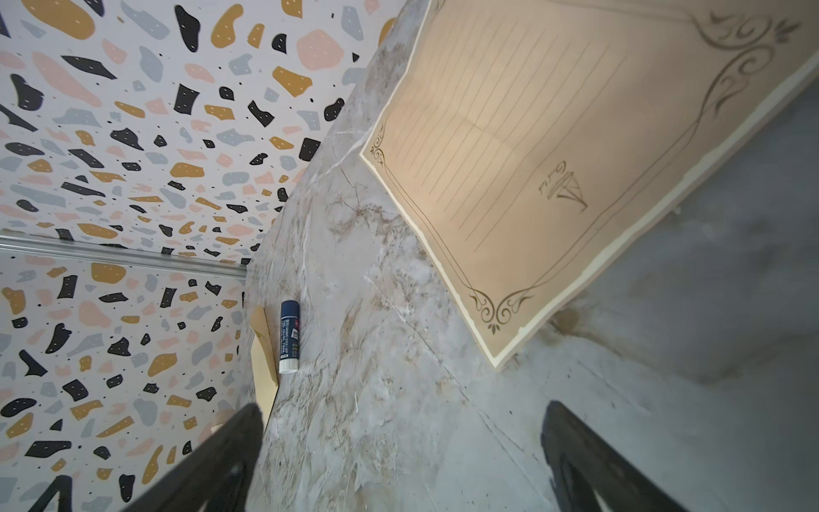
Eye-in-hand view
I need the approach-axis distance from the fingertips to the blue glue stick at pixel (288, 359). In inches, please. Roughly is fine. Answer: about 9 in
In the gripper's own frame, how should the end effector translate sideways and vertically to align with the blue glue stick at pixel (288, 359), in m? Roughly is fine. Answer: left: 0.16 m, down: 0.22 m
